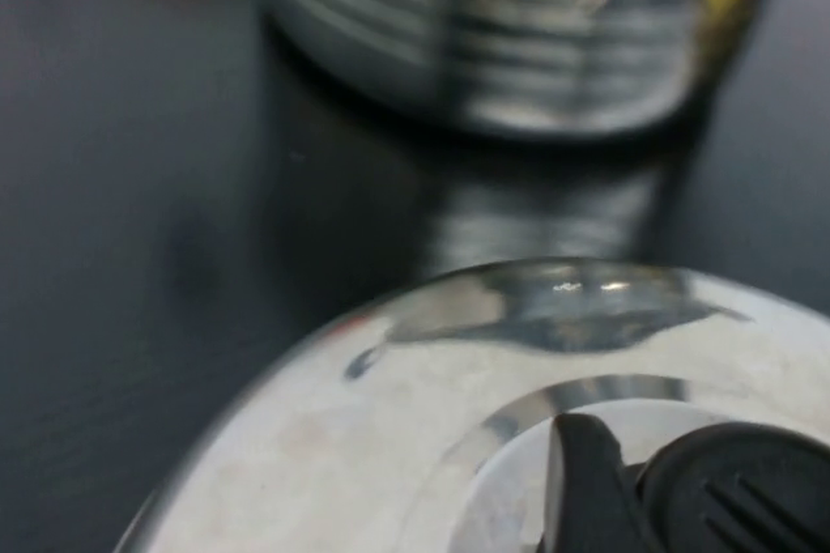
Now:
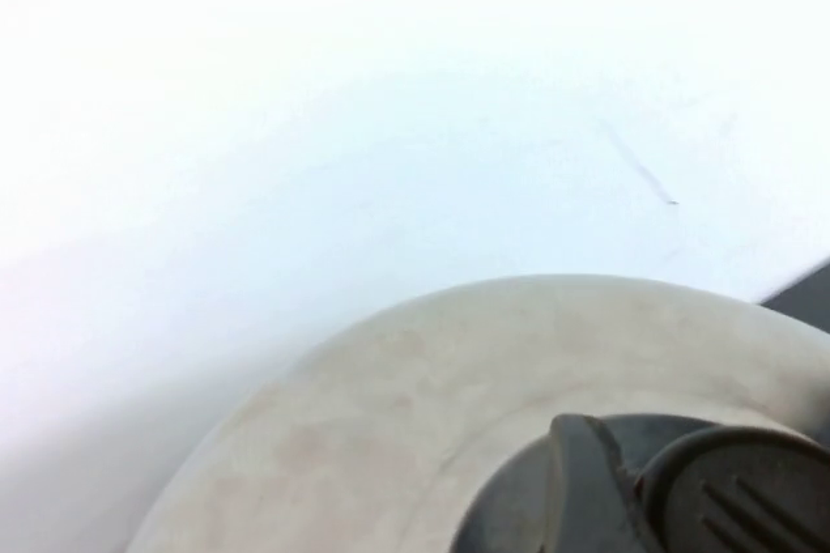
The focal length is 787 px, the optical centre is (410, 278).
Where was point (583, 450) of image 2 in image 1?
on the gripper
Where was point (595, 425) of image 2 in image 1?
on the gripper
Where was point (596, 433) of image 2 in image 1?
on the gripper
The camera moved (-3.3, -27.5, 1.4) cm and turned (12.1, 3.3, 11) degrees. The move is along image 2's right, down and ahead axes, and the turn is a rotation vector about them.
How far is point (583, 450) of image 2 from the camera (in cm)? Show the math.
Match in image 1: it moves with the camera, so can't triangulate
Depth ≈ 9.7 cm
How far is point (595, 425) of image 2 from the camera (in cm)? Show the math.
Match in image 1: it moves with the camera, so can't triangulate
Depth ≈ 10.7 cm
